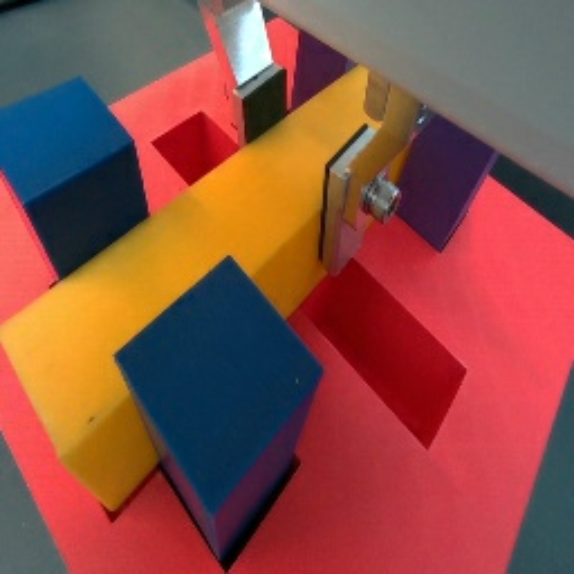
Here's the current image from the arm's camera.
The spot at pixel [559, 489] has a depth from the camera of 0.18 meters.
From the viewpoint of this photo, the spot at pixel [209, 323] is 0.07 meters away.
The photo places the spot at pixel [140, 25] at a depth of 0.32 meters.
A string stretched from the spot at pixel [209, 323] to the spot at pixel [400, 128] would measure 0.07 meters.
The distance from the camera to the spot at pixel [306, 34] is 0.17 meters.
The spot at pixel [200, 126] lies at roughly 0.20 meters from the camera.
